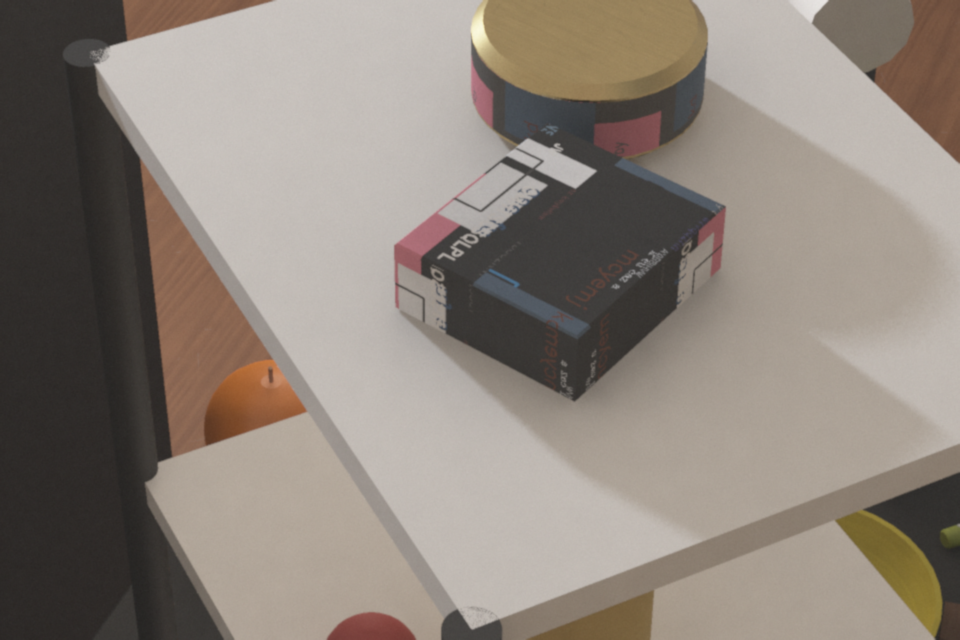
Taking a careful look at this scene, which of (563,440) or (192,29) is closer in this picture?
(563,440)

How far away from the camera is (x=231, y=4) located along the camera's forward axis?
9.493ft

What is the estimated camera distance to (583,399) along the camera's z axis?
2.619ft

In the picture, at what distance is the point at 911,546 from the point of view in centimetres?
132.2

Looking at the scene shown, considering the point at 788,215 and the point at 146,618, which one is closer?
the point at 788,215

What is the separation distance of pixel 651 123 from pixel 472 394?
5.41 inches

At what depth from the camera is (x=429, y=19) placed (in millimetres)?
955

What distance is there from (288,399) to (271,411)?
0.01 meters

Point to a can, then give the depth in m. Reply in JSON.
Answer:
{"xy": [590, 70], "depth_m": 0.872}

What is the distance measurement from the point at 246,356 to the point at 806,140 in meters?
1.58

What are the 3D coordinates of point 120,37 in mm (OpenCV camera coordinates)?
(-255, -201, 1775)

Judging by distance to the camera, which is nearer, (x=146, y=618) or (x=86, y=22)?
(x=146, y=618)

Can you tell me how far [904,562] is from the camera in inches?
52.22

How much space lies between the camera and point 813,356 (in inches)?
32.04

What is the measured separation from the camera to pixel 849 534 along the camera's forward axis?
1.35m

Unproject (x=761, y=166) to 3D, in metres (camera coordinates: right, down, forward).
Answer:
(0.100, -0.055, 0.888)

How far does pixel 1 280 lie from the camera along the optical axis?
1709 mm

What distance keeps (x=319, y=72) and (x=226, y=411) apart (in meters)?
0.46
